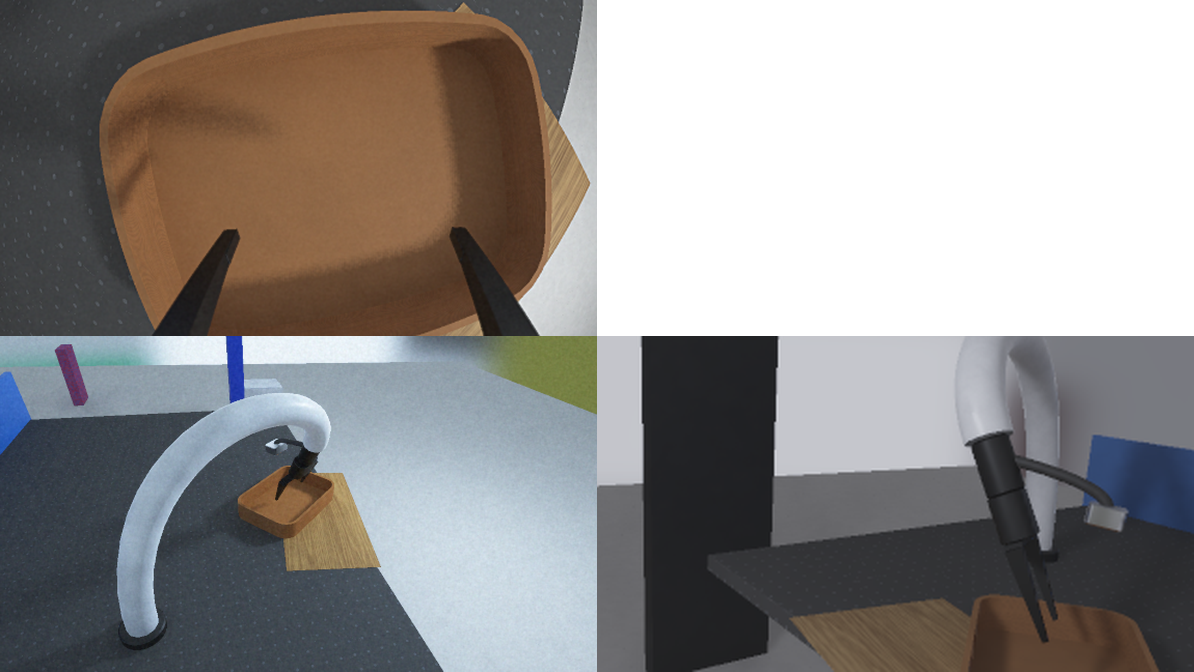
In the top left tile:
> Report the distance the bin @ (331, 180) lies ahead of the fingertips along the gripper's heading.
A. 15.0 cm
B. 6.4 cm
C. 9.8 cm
B.
